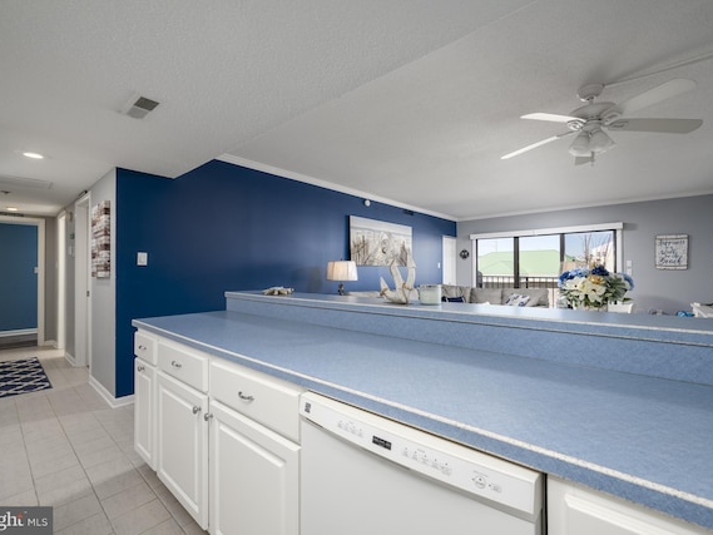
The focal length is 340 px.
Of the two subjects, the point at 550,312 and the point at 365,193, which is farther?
the point at 365,193

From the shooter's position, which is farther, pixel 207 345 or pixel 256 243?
pixel 256 243

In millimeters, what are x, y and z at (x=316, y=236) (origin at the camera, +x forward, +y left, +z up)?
(4587, 524, 415)

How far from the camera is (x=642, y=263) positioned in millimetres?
5377

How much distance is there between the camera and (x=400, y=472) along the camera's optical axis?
0.76 metres

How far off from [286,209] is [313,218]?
17.7 inches

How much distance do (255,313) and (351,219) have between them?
2.89 metres

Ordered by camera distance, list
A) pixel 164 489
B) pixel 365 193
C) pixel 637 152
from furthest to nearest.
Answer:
pixel 365 193, pixel 637 152, pixel 164 489

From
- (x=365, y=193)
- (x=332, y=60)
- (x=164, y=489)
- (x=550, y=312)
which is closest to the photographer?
(x=550, y=312)

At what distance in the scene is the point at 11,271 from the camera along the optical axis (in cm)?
627

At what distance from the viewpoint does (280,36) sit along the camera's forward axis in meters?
1.36

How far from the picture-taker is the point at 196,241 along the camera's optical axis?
3.42 m

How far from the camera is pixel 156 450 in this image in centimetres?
176

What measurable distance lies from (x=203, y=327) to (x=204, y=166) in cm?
223

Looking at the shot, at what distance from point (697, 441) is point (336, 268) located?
3.90 meters

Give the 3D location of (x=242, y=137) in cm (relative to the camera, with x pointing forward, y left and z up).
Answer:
(234, 77, 88)

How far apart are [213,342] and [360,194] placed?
405cm

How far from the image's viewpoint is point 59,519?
163 cm

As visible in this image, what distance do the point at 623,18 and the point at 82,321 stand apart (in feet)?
18.0

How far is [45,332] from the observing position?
544cm

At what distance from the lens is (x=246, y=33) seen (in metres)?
1.34

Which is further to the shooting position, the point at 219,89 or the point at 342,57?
the point at 219,89

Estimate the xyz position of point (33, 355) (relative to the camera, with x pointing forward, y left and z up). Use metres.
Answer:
(4.82, 4.39, -1.20)
